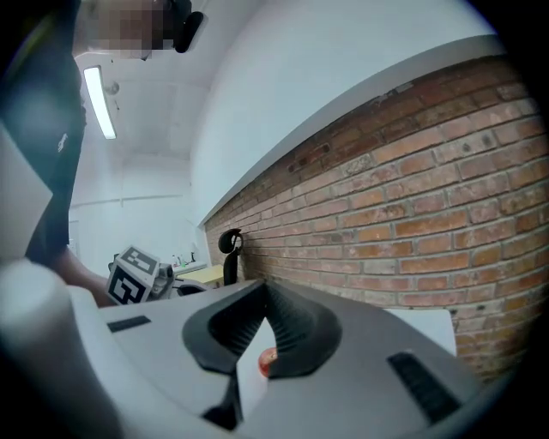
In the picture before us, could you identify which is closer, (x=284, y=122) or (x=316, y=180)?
(x=284, y=122)

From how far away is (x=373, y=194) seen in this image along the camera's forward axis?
34.5 centimetres

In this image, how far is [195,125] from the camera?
1.696 meters

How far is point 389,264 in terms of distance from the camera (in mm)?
314

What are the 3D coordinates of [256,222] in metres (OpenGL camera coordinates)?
(-0.120, -0.029, -0.862)

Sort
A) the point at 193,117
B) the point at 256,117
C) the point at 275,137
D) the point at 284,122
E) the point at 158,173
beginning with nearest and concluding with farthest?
the point at 284,122, the point at 275,137, the point at 256,117, the point at 193,117, the point at 158,173

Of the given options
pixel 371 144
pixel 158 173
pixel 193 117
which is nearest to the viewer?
pixel 371 144

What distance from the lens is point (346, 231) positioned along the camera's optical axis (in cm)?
42.5

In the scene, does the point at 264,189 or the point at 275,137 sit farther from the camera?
the point at 264,189

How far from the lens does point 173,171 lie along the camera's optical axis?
2.119m

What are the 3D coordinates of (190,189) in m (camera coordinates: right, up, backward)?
(-1.640, 0.561, -2.275)

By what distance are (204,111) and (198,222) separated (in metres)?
1.639

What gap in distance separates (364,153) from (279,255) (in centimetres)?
62.5

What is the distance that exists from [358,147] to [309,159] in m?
0.206

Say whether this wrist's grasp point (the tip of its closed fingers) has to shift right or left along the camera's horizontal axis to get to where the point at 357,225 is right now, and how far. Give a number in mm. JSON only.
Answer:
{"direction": "right", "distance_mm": 289}

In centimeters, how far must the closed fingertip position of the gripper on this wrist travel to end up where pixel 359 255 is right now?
42.2

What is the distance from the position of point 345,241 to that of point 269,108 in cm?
61.9

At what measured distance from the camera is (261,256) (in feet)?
2.802

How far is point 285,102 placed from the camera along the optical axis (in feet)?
1.283

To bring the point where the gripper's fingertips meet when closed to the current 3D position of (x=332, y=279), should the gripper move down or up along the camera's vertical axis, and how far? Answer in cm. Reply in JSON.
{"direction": "down", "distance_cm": 20.0}

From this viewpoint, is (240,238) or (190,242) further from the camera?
(190,242)

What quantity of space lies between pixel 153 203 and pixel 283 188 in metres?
2.476

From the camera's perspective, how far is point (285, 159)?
0.609 m

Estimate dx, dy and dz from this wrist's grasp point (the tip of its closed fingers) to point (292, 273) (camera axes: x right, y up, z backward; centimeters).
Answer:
(10.3, -24.1, -54.1)

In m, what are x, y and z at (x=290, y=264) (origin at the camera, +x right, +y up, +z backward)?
(0.086, -0.242, -0.651)

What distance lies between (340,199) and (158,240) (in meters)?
2.589

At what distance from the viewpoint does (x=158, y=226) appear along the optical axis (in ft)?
5.866
